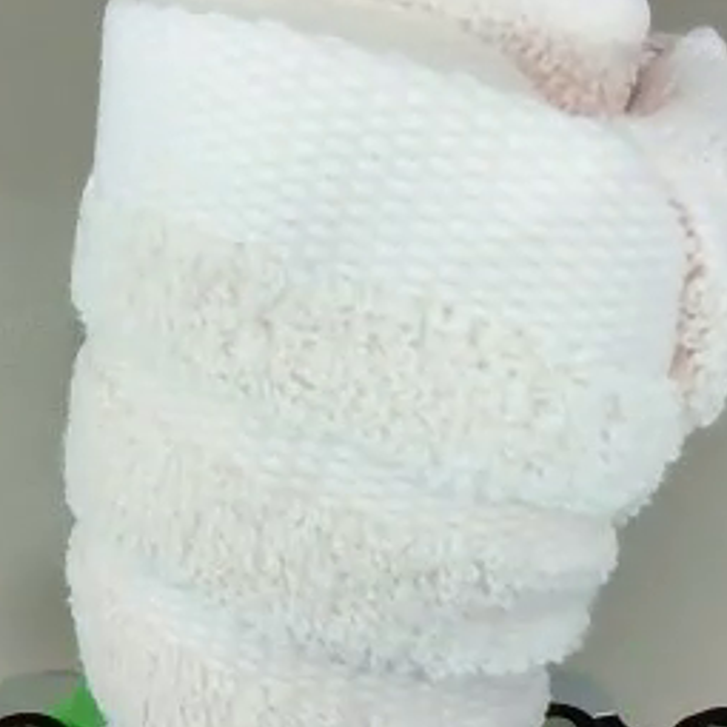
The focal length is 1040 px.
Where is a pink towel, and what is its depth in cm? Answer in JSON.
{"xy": [380, 451], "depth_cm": 8.1}
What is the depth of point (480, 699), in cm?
9.0
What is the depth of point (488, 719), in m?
0.091
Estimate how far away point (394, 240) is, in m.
0.079
